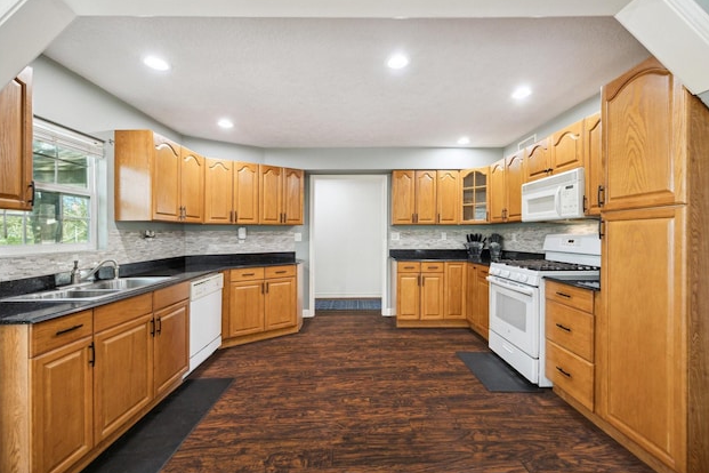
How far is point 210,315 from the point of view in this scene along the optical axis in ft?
9.50

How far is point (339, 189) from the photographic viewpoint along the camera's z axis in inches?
234

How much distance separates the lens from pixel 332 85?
7.84ft

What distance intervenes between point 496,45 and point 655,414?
2.25 meters

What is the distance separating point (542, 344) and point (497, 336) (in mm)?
639

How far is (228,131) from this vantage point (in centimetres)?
351

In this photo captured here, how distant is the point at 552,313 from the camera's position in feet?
7.48

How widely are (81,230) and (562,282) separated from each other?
3.79 meters

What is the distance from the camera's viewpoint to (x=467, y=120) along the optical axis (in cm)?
316

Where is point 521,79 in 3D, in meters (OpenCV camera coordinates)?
(1.31, -1.23, 2.31)

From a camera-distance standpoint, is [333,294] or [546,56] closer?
[546,56]

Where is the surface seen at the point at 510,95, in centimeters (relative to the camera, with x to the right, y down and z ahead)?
(137, -124, 258)

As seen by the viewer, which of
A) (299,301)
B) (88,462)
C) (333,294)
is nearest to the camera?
(88,462)

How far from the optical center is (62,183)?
224 centimetres

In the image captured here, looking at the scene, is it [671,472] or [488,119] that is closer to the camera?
[671,472]

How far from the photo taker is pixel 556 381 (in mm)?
2231

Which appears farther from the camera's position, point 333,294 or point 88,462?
point 333,294

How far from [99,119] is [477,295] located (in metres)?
4.18

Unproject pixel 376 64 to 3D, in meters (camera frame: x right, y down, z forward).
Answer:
(0.15, -1.23, 2.11)

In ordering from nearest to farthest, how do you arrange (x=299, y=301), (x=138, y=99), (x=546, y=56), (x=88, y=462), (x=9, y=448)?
(x=9, y=448), (x=88, y=462), (x=546, y=56), (x=138, y=99), (x=299, y=301)

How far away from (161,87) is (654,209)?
3.45m

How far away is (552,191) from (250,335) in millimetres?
3440

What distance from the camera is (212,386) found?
240 centimetres
